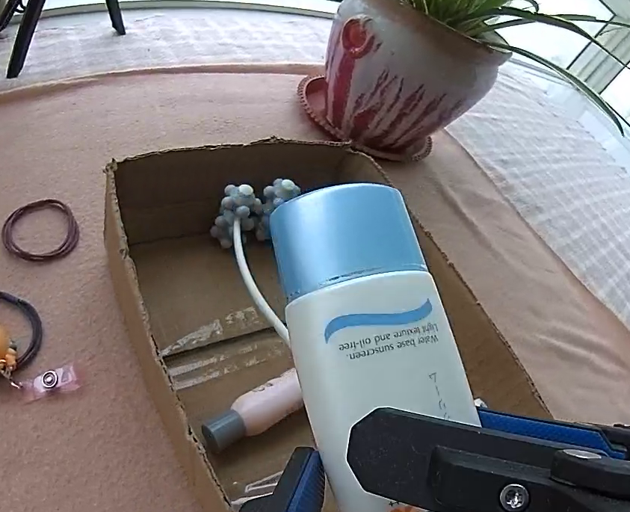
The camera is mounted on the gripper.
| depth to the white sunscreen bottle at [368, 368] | 11.3 cm |
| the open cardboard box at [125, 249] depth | 18.8 cm |
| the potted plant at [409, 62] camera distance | 34.5 cm |
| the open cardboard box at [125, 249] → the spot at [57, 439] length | 9.6 cm |
